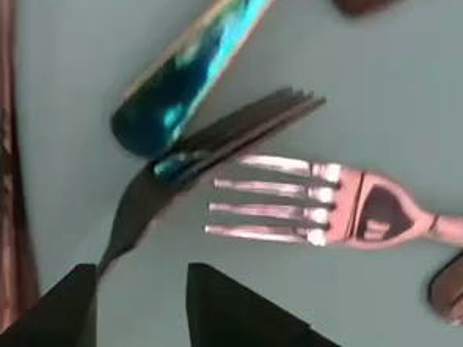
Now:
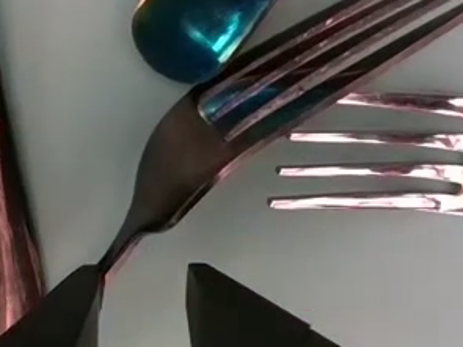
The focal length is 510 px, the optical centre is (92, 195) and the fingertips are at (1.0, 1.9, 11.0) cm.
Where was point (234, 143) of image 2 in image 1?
[177, 192]
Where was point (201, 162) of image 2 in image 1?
[154, 206]
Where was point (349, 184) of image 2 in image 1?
[255, 224]
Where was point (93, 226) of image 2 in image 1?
[79, 258]
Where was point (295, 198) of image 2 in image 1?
[220, 233]
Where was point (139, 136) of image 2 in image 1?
[113, 195]
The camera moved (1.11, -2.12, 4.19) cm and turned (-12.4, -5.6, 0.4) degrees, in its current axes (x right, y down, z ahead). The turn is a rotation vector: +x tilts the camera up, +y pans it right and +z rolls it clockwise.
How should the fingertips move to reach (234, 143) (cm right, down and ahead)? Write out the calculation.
Match in image 1: (177, 192)
Lens distortion: small
Corrected for the turn = (177, 192) rotated by (12.4, 5.6, -0.4) degrees = (232, 78)
Shift in y = 78 - 143 = -65 px
Pixels from centre = 78 - 195 = -117 px
Depth = (focal length × move down - pixels from centre × move ahead) / shift = (510 × (-2.12) - (-117) × 4.19) / (-65) = (-1081.2 - (-490.23)) / (-65) = -590.97 / (-65) = 9.1 cm
Right of the camera = (x - centre x) × depth / focal length = (234 - 92) × 9.1 / 510 = 2.5 cm
Down from the camera = (y - centre y) × depth / focal length = (143 - 195) × 9.1 / 510 = -0.9 cm
From the fingertips = (right, down, depth) - fingertips = (2.5, -0.9, 9.1) - (1.0, 1.9, 11.0) = (1.5, -2.8, -1.9) cm
Would closing now pinch that exact spot? no
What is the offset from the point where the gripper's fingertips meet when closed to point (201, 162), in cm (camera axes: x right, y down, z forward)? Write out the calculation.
Match in image 1: (154, 206)
Lens distortion: small
Corrected for the turn = (154, 206) rotated by (12.4, 5.6, -0.4) degrees = (207, 93)
Shift in y = 93 - 162 = -69 px
Pixels from centre = 93 - 195 = -102 px
Depth = (focal length × move down - pixels from centre × move ahead) / shift = (510 × (-2.12) - (-102) × 4.19) / (-69) = (-1081.2 - (-427.38)) / (-69) = -653.82 / (-69) = 9.5 cm
Right of the camera = (x - centre x) × depth / focal length = (201 - 92) × 9.5 / 510 = 2.0 cm
Down from the camera = (y - centre y) × depth / focal length = (162 - 195) × 9.5 / 510 = -0.6 cm
From the fingertips = (right, down, depth) - fingertips = (2.0, -0.6, 9.5) - (1.0, 1.9, 11.0) = (1.0, -2.5, -1.5) cm
Would closing now pinch that exact spot? no
